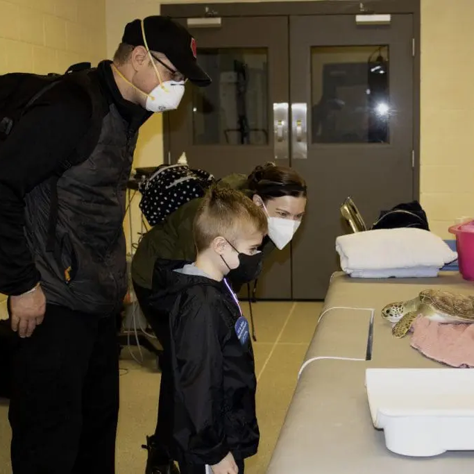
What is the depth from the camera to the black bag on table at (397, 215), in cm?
313.3
